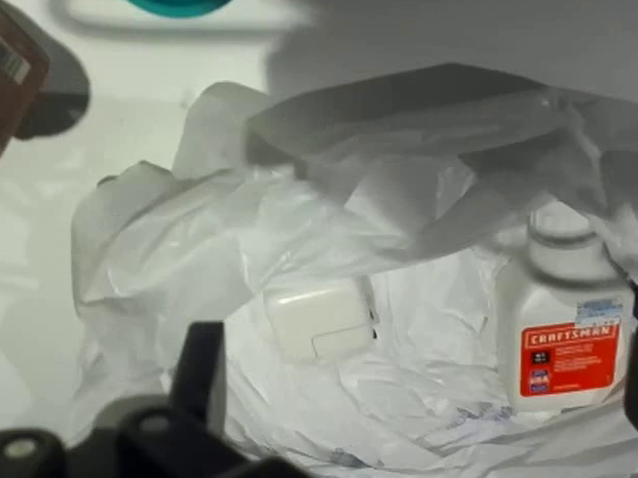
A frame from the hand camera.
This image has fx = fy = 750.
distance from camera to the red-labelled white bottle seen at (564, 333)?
Somewhere near 34.9 cm.
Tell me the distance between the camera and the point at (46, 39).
Looks like 28.7 cm.
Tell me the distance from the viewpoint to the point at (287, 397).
Roughly 40.1 cm.
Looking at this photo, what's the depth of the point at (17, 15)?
28.1 cm, roughly.
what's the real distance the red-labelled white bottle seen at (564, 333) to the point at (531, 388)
It comes to 3.6 cm.
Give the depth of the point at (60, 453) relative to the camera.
Roughly 10.6 cm from the viewpoint.
